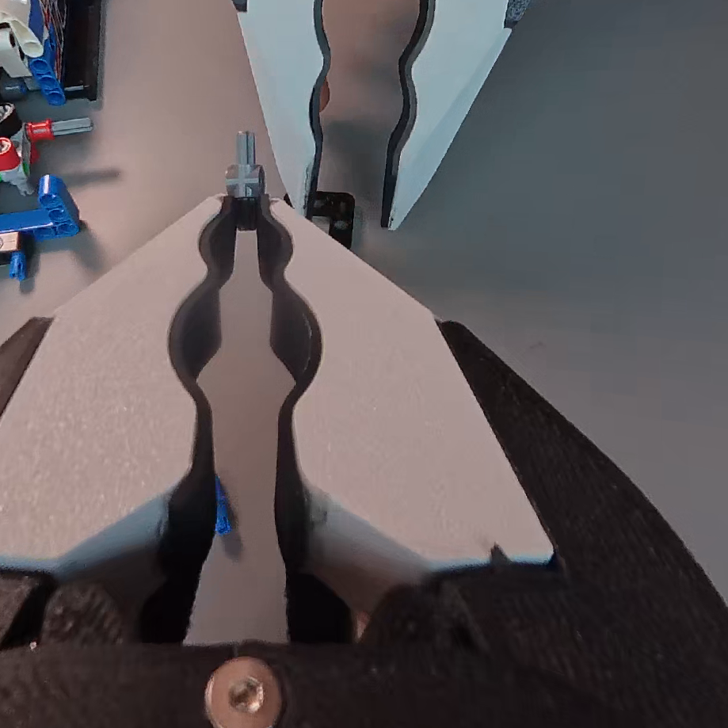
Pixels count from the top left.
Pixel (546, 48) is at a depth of 0.243m.
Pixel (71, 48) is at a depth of 0.225m.
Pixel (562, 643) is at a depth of 0.067m.
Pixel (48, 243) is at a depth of 0.199m.
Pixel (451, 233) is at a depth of 0.210m.
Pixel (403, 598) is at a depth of 0.067m.
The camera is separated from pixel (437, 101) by 0.171m.
